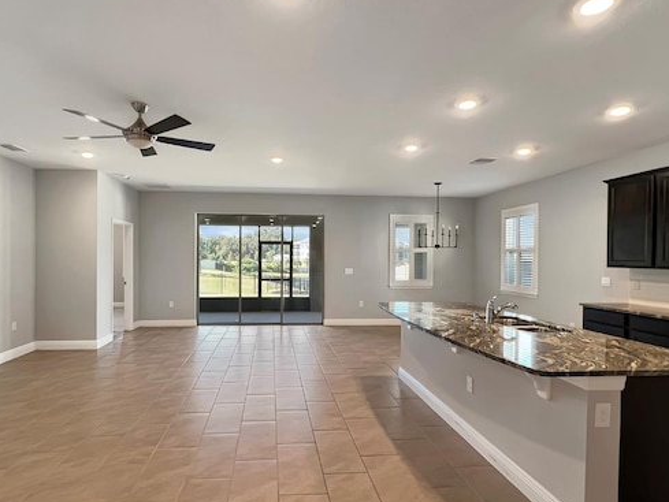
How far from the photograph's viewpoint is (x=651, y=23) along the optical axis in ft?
7.65

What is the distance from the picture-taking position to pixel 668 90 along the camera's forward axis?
326 cm

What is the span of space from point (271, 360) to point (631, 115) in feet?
15.3

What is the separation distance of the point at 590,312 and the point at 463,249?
4082mm

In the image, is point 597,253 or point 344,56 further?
point 597,253

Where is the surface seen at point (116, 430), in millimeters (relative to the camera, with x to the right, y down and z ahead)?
(-1781, 1464, 3120)

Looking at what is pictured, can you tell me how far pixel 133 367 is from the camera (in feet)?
16.2

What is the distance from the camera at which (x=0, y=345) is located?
4.92 meters

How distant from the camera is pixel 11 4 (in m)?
1.92

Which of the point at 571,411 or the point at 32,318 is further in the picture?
the point at 32,318

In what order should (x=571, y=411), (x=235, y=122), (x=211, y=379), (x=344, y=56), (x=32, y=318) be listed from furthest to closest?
(x=32, y=318)
(x=211, y=379)
(x=235, y=122)
(x=344, y=56)
(x=571, y=411)

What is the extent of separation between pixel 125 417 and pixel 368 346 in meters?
3.91

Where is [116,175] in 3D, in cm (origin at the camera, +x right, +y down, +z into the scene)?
(-348, -120, 619)

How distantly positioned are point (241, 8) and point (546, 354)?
2.41m

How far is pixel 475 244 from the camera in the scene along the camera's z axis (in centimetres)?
901

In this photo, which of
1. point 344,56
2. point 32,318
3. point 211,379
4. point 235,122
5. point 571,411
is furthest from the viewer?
point 32,318

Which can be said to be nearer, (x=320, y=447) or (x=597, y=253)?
(x=320, y=447)

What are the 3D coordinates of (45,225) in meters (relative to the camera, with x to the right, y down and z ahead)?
(-4.29, -0.39, 5.65)

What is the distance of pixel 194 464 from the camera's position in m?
2.66

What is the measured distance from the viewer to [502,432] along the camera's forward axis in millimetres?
2733

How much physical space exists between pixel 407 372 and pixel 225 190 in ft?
16.6

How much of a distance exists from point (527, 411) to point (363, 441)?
1230mm

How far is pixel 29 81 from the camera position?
276cm
